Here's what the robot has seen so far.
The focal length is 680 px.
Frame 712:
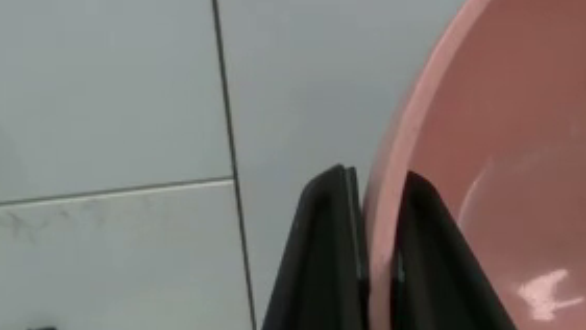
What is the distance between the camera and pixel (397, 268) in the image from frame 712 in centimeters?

9.7 cm.

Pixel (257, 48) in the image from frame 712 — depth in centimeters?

Pixel (257, 48) in the image from frame 712 sits about 38.0 cm away.

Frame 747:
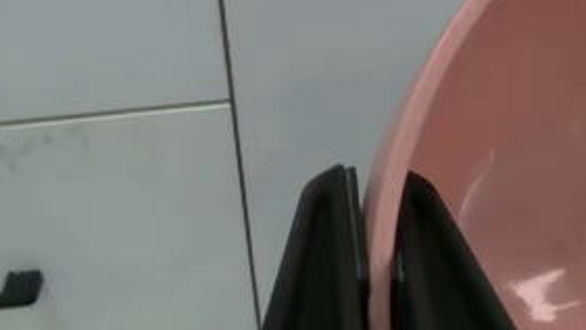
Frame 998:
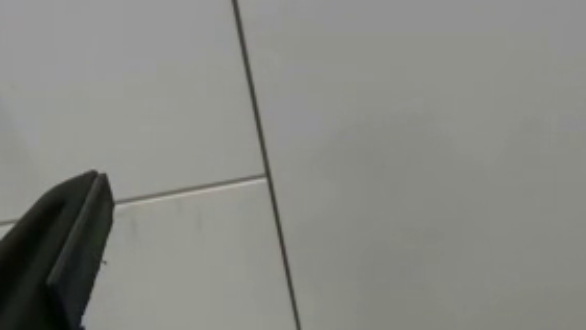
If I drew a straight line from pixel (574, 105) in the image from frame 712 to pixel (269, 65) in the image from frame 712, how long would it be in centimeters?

My estimate is 24.5 cm.

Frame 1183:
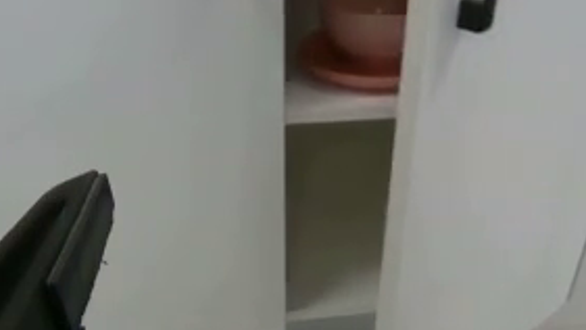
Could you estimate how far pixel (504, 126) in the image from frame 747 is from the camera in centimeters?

That's 15.4 cm.

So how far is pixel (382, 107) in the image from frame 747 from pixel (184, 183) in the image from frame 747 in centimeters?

The distance is about 12.7 cm.

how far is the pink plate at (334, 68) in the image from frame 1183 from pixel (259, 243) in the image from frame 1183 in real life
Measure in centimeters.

roughly 22.2 cm

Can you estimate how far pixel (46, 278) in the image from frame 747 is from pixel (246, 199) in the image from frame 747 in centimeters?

About 14.2 cm, straight-line.

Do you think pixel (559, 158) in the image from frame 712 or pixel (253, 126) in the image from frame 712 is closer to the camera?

Closer: pixel (559, 158) in the image from frame 712

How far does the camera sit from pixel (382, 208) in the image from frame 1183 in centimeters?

I'd say 105.7 cm.

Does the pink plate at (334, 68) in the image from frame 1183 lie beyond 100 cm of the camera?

no

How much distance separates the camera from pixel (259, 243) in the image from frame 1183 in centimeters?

81.1 cm or so.

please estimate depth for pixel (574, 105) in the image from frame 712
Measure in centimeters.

Roughly 15.7 cm.

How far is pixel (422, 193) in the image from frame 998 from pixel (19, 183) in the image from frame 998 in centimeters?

My estimate is 23.7 cm.

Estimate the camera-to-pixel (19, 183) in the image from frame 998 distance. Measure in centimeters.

Roughly 39.8 cm.

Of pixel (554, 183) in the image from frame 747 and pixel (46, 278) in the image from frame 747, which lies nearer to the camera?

Going with pixel (554, 183) in the image from frame 747.

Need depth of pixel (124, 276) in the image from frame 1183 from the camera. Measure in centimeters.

Around 80.7 cm.

